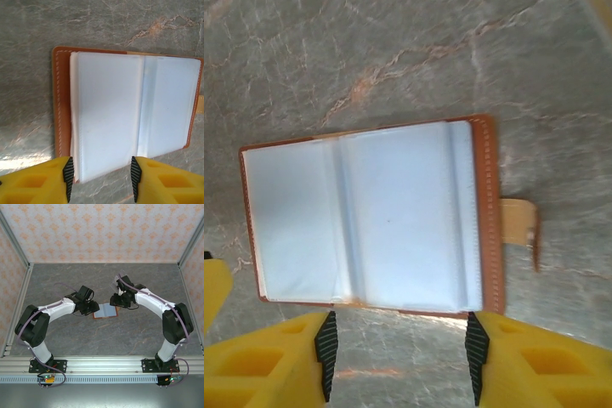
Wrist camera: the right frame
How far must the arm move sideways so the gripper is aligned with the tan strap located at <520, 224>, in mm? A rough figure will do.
57 millimeters right
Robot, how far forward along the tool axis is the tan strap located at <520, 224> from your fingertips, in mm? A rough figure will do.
69 millimeters
